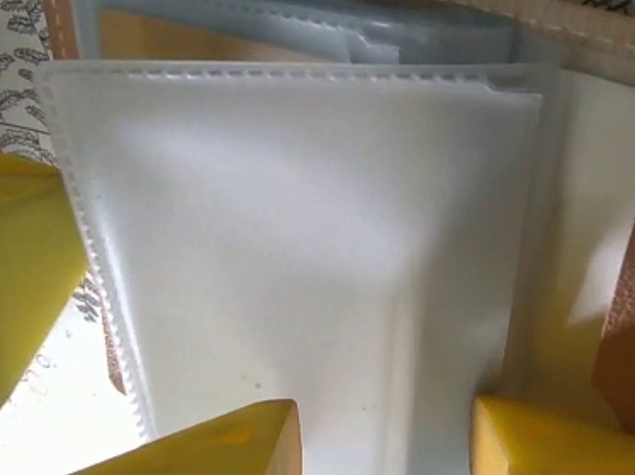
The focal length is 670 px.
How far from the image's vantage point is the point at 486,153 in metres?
0.073

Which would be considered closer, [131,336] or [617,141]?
[617,141]

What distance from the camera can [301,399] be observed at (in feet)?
0.350

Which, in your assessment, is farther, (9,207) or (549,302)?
(9,207)

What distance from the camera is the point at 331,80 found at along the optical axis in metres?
0.074

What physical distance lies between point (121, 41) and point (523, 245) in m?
0.065

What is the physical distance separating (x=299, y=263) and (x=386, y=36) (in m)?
0.034

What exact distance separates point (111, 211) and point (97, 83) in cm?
2.1

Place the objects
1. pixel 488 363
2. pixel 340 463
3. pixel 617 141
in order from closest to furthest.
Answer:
pixel 617 141 → pixel 488 363 → pixel 340 463

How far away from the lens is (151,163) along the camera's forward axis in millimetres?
91

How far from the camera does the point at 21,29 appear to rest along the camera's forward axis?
132mm

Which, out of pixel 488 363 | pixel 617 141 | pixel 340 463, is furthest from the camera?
pixel 340 463

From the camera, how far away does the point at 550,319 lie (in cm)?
8.3

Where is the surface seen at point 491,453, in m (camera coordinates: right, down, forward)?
(0.021, 0.026, 0.080)

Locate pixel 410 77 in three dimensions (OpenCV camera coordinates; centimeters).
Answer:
(1.0, -1.8, 7.1)

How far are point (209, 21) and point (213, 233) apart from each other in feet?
0.096

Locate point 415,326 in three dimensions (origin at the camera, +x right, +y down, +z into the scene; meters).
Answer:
(0.013, 0.012, 0.087)

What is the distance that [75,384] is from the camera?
7.54 inches

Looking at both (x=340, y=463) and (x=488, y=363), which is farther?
(x=340, y=463)

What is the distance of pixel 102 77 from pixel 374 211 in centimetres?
3.8

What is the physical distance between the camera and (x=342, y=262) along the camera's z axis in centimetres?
8.8

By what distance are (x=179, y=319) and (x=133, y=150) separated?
0.104 feet

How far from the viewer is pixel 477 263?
0.080m
